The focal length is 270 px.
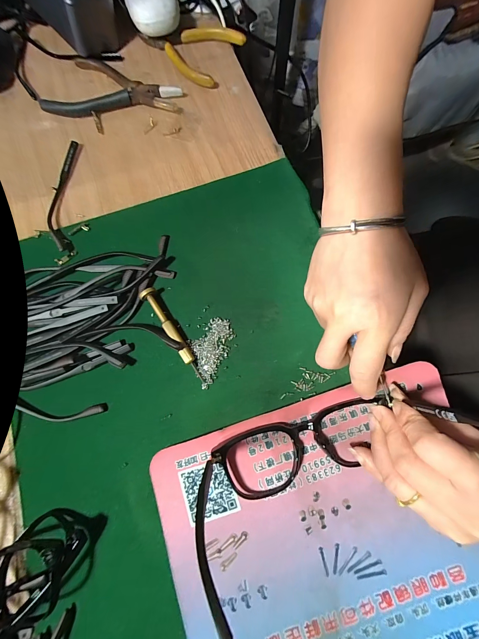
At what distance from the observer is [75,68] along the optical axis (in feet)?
1.075

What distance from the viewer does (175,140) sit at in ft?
0.981

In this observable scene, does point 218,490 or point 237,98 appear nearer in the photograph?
point 218,490

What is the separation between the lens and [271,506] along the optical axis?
20.7 centimetres

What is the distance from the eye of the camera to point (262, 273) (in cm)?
25.3

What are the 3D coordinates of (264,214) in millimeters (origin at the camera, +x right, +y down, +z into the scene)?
(25, -104, 270)

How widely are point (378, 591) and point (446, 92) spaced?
3.922ft

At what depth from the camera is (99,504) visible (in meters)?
0.214

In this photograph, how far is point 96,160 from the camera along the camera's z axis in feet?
0.970

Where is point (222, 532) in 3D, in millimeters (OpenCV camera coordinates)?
(-12, 159, 204)

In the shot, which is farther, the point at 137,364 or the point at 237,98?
the point at 237,98

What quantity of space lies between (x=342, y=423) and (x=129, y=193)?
29.6 centimetres

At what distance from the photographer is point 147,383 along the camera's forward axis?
9.29 inches

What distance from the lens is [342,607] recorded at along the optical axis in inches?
7.43

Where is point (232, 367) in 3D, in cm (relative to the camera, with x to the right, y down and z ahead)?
(-0.6, 4.1, 23.5)

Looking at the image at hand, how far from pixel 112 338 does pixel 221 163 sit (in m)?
0.208

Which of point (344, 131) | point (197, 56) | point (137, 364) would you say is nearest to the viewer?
point (344, 131)

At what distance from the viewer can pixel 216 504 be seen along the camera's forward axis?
0.208 m

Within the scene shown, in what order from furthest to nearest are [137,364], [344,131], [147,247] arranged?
[147,247], [137,364], [344,131]

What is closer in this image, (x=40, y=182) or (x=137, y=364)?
(x=137, y=364)

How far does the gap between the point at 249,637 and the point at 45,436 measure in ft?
0.684

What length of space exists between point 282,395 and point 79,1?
440mm

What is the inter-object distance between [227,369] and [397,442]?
5.22 inches
